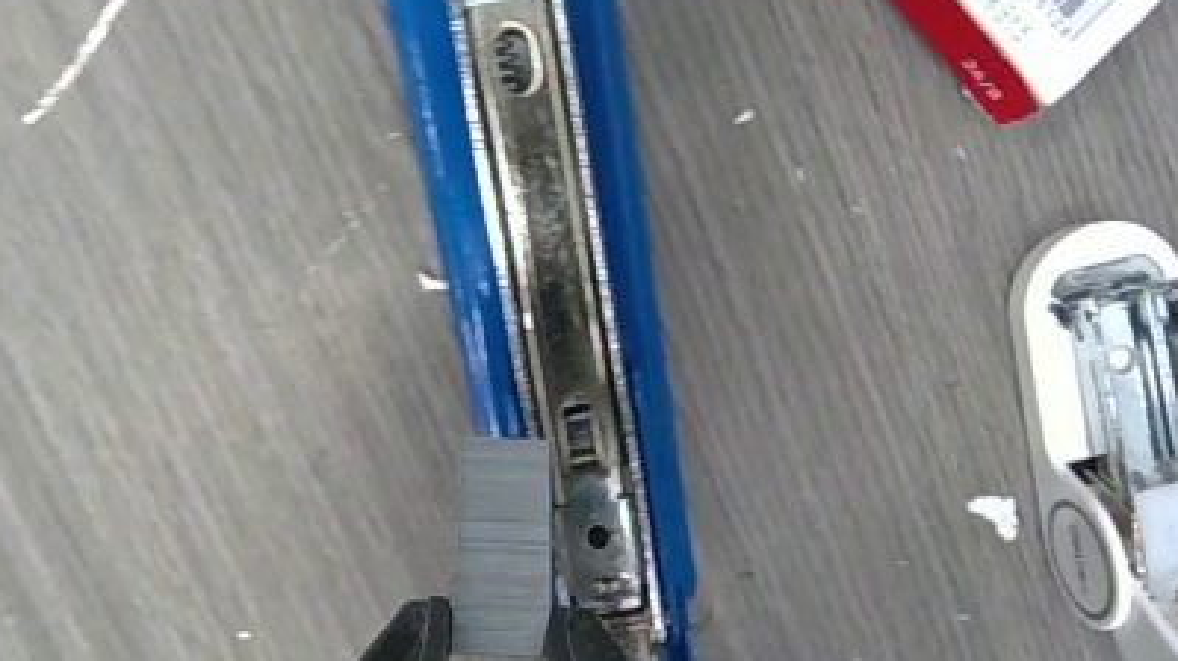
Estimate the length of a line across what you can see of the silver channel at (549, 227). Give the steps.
True size ≈ 1.5 cm
Edge pixels: (491, 237), (596, 220)
Size in pixels = √((596 - 491)² + (237 - 220)²) = 106 px
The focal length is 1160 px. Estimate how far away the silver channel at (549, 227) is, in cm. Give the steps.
Distance from the camera = focal length · true size / size in pixels = 1160 · 1.5 / 106 = 16.4 cm
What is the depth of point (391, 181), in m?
0.19
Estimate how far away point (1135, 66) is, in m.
0.19
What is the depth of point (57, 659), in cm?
20.9
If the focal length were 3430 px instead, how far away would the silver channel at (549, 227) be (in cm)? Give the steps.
Distance from the camera = focal length · true size / size in pixels = 3430 · 1.5 / 106 = 48.5 cm
